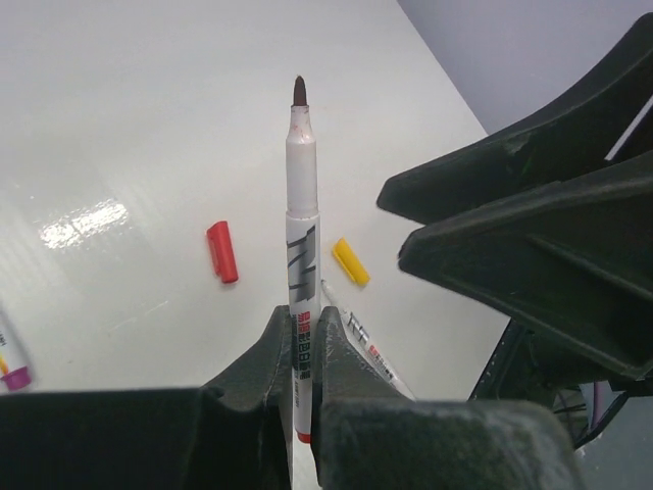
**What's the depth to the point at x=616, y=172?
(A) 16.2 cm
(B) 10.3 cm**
(B)

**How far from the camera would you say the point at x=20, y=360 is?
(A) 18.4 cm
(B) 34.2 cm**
(A)

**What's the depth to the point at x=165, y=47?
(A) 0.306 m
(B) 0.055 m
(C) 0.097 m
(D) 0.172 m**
(A)

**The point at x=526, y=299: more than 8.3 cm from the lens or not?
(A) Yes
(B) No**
(A)

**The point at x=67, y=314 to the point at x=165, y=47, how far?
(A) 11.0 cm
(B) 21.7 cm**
(B)

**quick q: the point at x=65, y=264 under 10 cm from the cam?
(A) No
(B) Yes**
(A)

